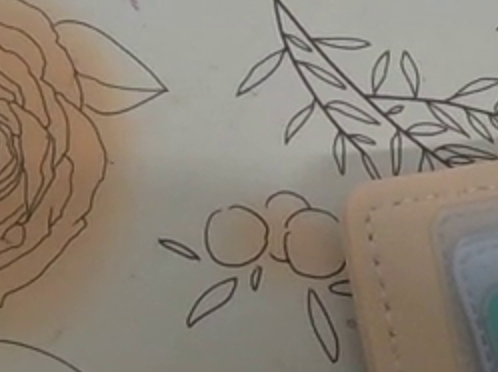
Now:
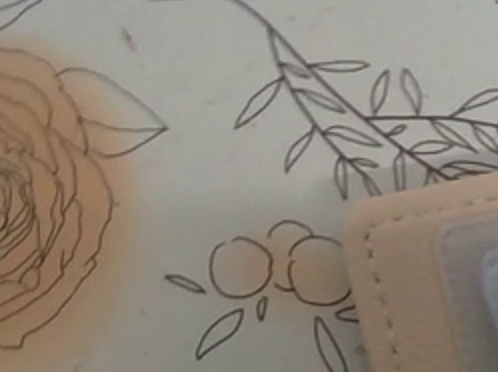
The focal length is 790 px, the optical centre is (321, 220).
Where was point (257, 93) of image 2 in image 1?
[260, 61]
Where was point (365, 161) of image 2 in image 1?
[363, 137]
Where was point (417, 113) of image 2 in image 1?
[414, 94]
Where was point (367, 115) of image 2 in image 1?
[366, 92]
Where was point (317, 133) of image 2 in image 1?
[317, 106]
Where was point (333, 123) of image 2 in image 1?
[333, 97]
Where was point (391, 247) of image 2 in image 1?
[385, 223]
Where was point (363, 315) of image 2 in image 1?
[361, 296]
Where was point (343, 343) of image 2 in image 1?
[334, 316]
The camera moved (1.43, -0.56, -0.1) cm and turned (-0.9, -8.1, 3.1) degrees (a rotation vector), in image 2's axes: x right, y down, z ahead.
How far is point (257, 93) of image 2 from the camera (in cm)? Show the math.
Same point in image 1: (260, 61)
Lens distortion: small
Corrected for the turn = (260, 61) rotated by (0.9, 8.1, -3.1) degrees = (363, 49)
Shift in x = 363 - 257 = 106 px
Pixels from centre = 363 - 321 = 42 px
Depth = (focal length * move right - pixels from centre * move ahead) / shift = (790 * 1.43 - 42 * (-0.1)) / 106 = (1129.7 - (-4.2)) / 106 = 1133.9 / 106 = 10.7 cm
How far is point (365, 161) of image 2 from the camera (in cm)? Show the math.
Same point in image 1: (363, 137)
Lens distortion: small
Corrected for the turn = (363, 137) rotated by (0.9, 8.1, -3.1) degrees = (472, 118)
Shift in x = 472 - 365 = 107 px
Pixels from centre = 472 - 321 = 151 px
Depth = (focal length * move right - pixels from centre * move ahead) / shift = (790 * 1.43 - 151 * (-0.1)) / 107 = (1129.7 - (-15.1)) / 107 = 1144.8 / 107 = 10.7 cm
